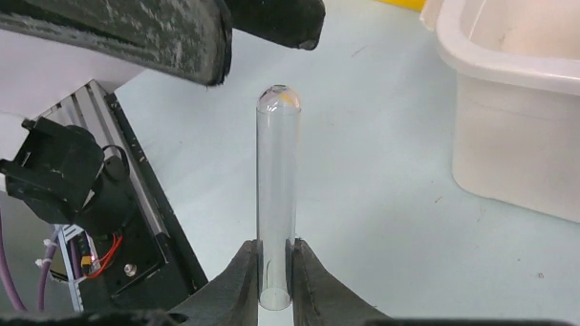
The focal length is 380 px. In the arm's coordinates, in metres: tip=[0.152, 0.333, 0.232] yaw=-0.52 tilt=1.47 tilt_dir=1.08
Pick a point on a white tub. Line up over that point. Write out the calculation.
White tub: at (506, 27)
Spot straight below the gripper: (275, 248)
Offset right in the picture: about 0.199 m
Offset up in the picture: about 0.294 m
Picture right, in the arm's axes = (cos(yaw), sin(yaw)) = (cos(-0.52), sin(-0.52)) = (0.868, -0.497)
Picture up, in the arm's axes = (-sin(yaw), cos(yaw)) = (0.497, 0.868)
Move = offset right * picture right + offset up * picture up = 0.199 * (0.868, -0.497) + 0.294 * (0.497, 0.868) = (0.319, 0.156) m
Target = tip + move = (0.152, 0.333) + (0.319, 0.156) = (0.471, 0.489) m
Length of the move = sqrt(0.319^2 + 0.156^2) = 0.355 m
Lined up already (within 0.02 m)? 0.355 >= 0.02, so no
